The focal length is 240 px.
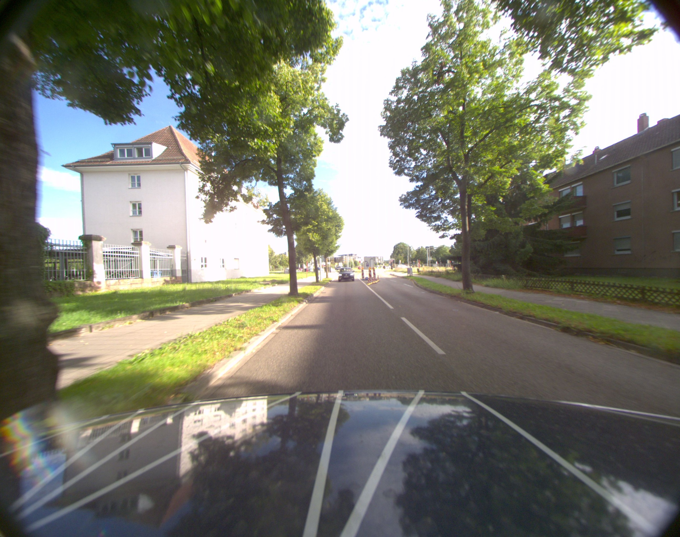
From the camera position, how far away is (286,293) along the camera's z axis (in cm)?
1510

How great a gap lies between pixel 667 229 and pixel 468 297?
707 inches

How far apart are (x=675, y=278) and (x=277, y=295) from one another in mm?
26465

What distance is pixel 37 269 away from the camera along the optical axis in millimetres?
11566

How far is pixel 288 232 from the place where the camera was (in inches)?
471

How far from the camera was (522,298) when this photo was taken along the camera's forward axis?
1124 cm

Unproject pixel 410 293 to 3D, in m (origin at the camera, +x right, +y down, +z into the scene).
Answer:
(4.47, 1.45, 15.36)

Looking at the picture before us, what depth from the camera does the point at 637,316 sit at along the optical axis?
7.15m

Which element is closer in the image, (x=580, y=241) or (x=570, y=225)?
(x=580, y=241)

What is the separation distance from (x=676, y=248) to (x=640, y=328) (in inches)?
728

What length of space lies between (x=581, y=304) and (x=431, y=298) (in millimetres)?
5760

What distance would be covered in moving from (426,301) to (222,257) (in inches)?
1020

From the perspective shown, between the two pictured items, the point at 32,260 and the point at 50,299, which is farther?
the point at 50,299

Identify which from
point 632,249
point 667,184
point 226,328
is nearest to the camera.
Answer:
point 226,328

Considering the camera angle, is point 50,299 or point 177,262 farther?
point 177,262

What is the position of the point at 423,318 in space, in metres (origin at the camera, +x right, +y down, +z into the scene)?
(2.72, 1.57, 7.85)

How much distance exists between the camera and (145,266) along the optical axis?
17973 millimetres

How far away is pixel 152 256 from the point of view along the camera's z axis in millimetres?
21444

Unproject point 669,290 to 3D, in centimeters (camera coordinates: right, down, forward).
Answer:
(1670, 96, 1215)

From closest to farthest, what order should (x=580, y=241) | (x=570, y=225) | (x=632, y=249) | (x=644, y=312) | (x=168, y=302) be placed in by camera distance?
(x=644, y=312)
(x=168, y=302)
(x=632, y=249)
(x=580, y=241)
(x=570, y=225)

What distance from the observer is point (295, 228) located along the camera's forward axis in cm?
1264

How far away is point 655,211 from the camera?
1703cm

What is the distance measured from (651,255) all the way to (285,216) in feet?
85.2
